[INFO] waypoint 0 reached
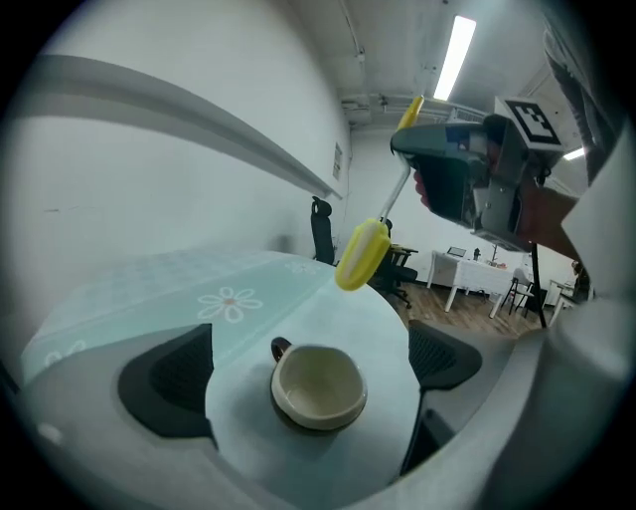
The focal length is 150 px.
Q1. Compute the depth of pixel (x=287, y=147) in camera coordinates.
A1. 3.6 feet

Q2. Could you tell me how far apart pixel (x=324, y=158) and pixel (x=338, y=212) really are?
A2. 4.3 feet

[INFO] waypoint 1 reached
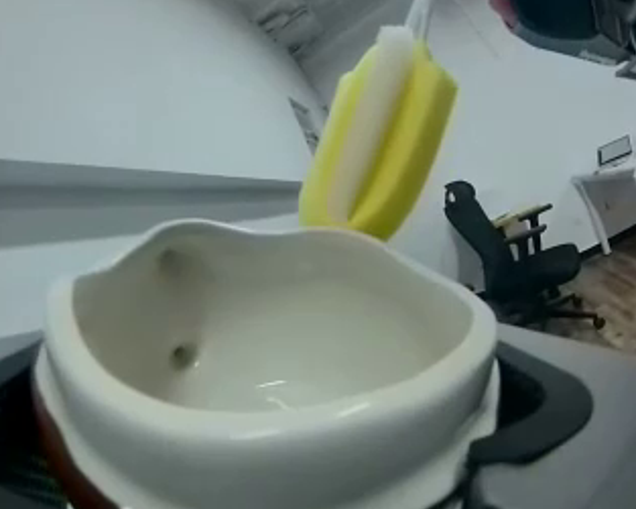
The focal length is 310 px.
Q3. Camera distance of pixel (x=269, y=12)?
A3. 7.2 feet

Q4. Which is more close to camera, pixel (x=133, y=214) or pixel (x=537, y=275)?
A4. Pixel (x=133, y=214)

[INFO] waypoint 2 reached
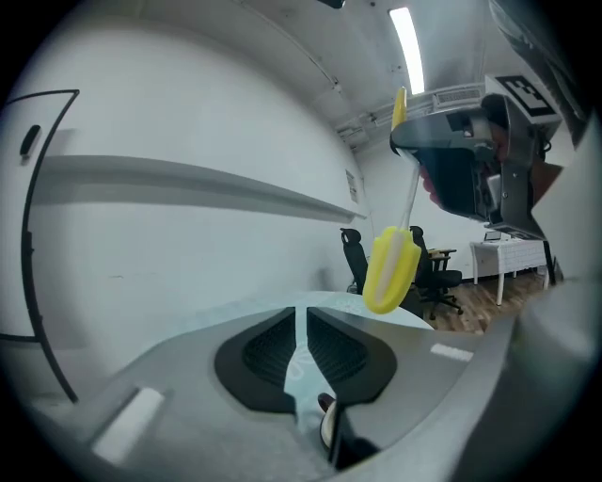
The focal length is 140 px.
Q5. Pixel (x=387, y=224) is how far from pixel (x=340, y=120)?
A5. 7.3 feet

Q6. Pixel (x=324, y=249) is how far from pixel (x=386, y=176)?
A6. 7.7 feet

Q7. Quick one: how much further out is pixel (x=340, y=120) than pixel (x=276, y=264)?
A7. 3.3 feet

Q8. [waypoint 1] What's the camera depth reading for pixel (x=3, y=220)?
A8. 1.7 feet

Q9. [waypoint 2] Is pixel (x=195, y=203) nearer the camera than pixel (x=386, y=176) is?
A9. Yes

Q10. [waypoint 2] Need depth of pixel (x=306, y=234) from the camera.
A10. 4.8 feet

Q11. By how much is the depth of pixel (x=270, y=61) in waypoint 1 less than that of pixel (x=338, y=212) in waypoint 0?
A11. 2.3 feet

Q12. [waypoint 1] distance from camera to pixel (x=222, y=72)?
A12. 4.8 feet

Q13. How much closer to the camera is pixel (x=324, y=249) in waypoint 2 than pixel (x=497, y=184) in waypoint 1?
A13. 3.3 feet

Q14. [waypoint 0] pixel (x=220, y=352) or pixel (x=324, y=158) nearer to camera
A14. Pixel (x=220, y=352)

